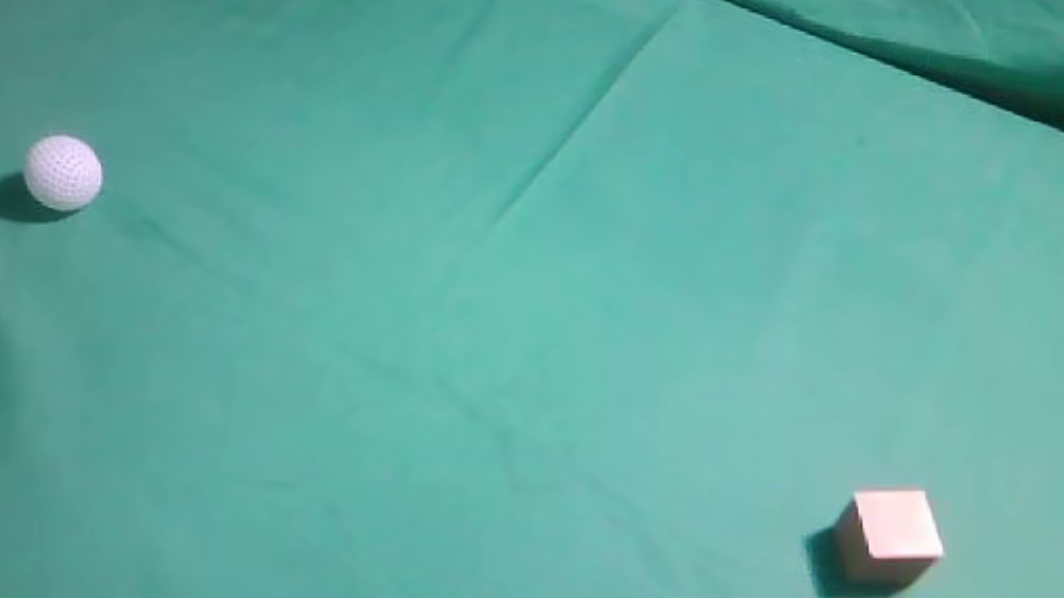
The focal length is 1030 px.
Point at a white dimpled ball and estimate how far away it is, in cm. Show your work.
Location: (64, 175)
Endpoints: (64, 135), (64, 210)
Size in pixels = 210 - 135 = 75 px
True size ~ 4.1 cm
Distance from the camera = focal length * true size / size in pixels = 1030 * 4.1 / 75 = 56.3 cm
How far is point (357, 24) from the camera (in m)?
0.682
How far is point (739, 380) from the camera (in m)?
0.523
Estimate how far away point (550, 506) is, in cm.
48.3
